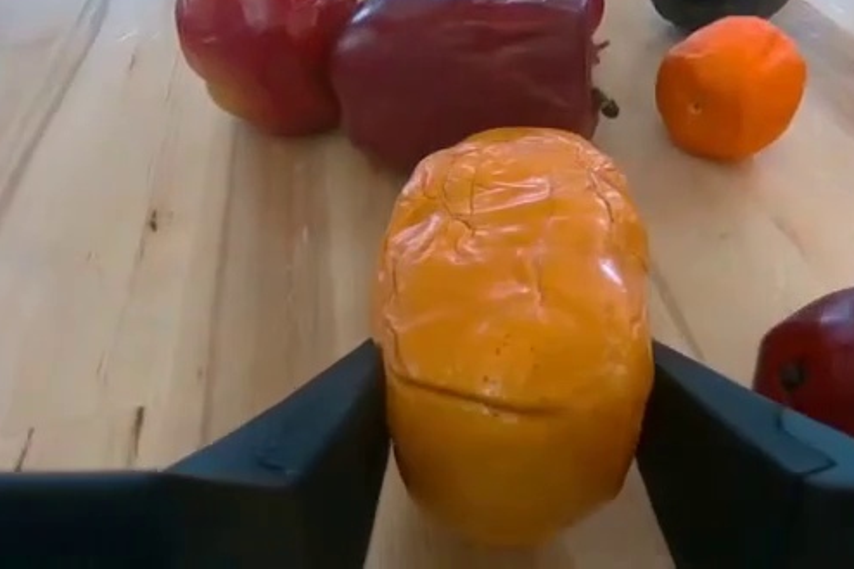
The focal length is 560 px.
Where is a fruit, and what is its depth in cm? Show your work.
Location: (514, 329)
Opposite edges: (376, 343), (648, 329)
Size in the image = sqrt((648 - 376)**2 + (343 - 329)**2) = 272 px
True size ~ 4.2 cm
Depth = focal length * true size / size in the image = 560 * 4.2 / 272 = 8.6 cm
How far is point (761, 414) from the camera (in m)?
0.07
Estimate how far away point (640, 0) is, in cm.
26.4
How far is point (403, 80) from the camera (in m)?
0.16
